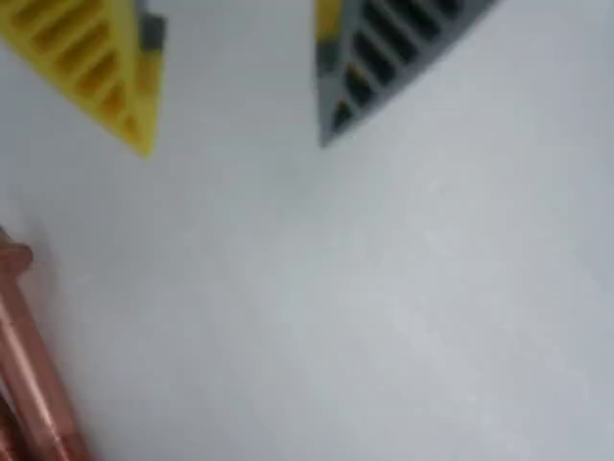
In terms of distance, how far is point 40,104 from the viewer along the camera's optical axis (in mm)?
164

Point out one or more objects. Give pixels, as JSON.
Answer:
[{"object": "bolts", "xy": [29, 385]}]

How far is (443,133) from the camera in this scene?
211 mm

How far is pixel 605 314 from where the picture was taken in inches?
9.37

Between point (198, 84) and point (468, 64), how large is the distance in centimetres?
13.2

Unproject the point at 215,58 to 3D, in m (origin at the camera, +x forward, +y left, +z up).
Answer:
(0.180, 0.033, 0.069)

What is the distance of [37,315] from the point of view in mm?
167

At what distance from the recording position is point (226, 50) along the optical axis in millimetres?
182

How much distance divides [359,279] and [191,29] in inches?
5.08

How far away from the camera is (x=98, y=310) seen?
17.2 cm

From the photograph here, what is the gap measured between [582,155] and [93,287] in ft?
0.819

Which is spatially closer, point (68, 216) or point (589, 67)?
point (68, 216)

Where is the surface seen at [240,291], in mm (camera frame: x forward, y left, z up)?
(187, 24, -28)

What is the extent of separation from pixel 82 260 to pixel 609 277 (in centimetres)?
26.3

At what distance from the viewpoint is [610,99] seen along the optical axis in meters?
0.238

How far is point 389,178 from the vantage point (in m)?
0.202

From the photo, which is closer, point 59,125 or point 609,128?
point 59,125
